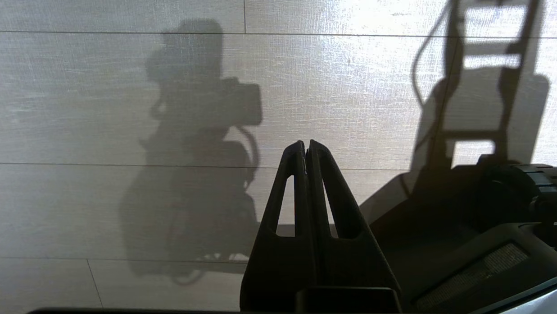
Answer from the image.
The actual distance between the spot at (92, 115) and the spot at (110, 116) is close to 2.7 cm.
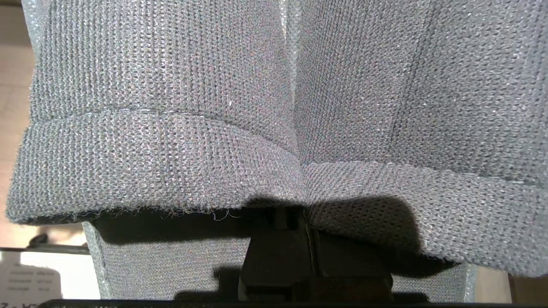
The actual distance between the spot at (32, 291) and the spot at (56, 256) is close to 4.8 cm.
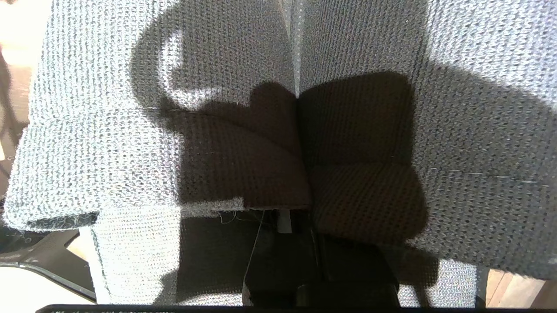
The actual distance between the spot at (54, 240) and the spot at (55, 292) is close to 4.6 cm.
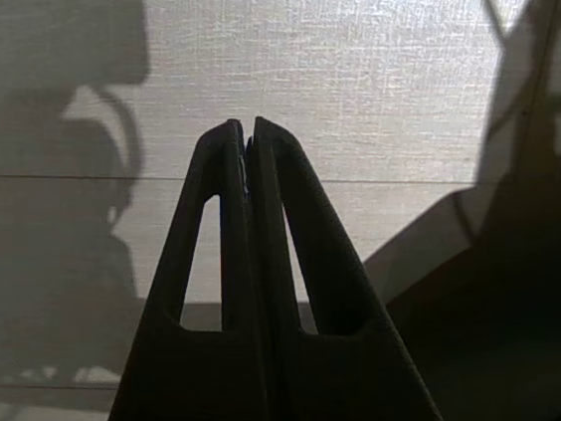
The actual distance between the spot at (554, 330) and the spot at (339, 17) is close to 30.8 cm.
